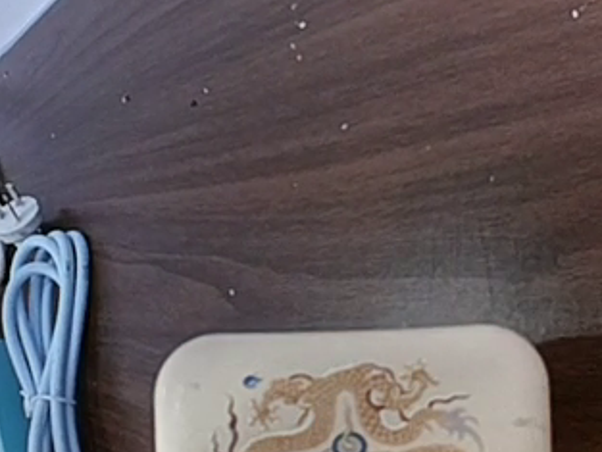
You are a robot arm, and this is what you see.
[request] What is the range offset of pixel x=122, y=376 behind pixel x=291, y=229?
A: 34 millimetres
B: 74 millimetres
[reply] B: 74 millimetres
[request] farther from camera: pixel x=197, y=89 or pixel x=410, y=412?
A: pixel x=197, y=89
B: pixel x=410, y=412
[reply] A: pixel x=197, y=89
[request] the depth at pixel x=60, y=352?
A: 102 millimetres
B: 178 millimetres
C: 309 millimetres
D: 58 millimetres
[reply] C: 309 millimetres
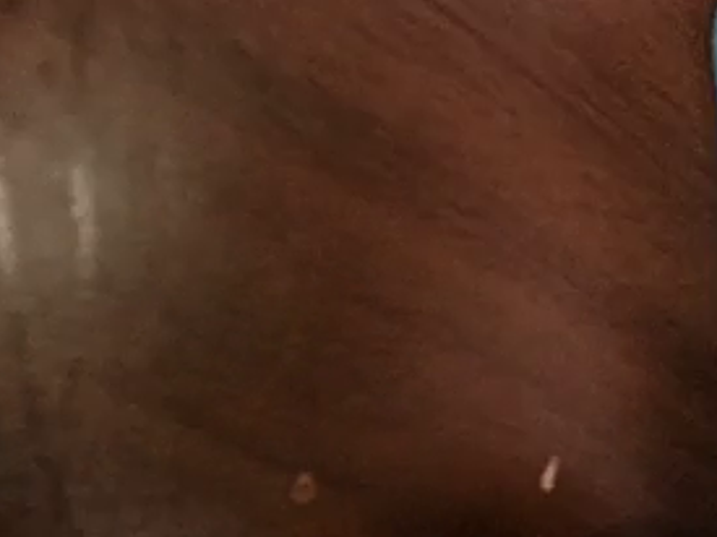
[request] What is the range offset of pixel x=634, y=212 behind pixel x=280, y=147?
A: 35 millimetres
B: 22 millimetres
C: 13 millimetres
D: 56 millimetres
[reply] A: 35 millimetres
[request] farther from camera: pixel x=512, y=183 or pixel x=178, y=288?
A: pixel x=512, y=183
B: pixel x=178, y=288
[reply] A: pixel x=512, y=183
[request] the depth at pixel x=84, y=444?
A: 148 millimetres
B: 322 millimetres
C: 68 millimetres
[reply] C: 68 millimetres
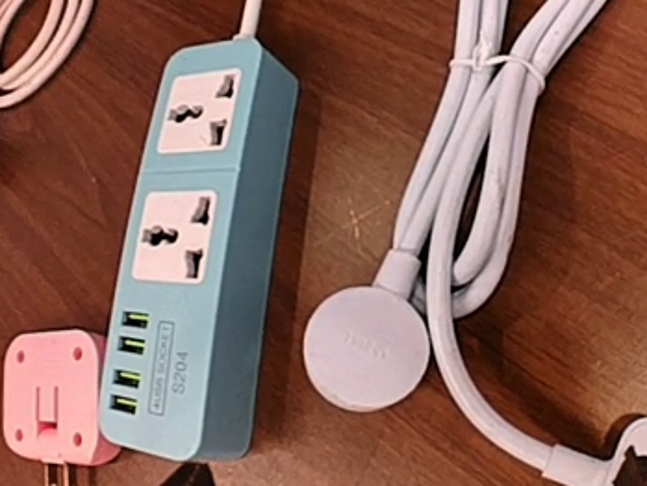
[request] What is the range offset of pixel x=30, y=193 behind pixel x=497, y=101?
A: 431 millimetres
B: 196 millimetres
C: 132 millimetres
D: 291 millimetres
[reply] C: 132 millimetres
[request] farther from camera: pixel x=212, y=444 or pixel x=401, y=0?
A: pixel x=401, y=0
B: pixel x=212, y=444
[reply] A: pixel x=401, y=0
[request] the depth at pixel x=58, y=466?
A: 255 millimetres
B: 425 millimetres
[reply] A: 255 millimetres
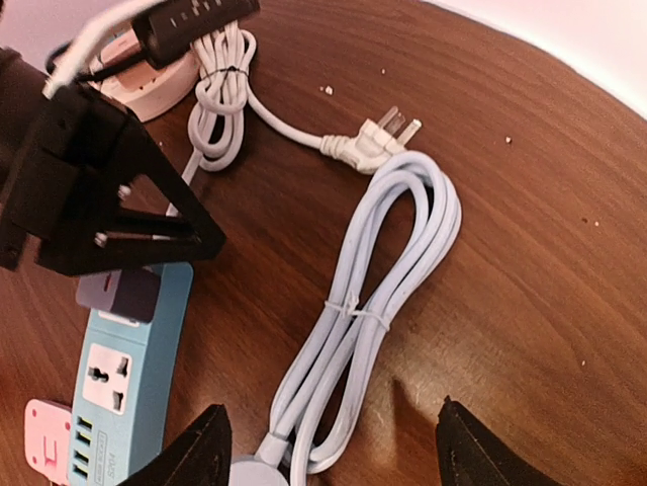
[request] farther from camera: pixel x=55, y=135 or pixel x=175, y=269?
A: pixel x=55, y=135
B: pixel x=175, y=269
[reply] B: pixel x=175, y=269
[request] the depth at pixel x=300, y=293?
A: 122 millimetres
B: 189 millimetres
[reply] B: 189 millimetres
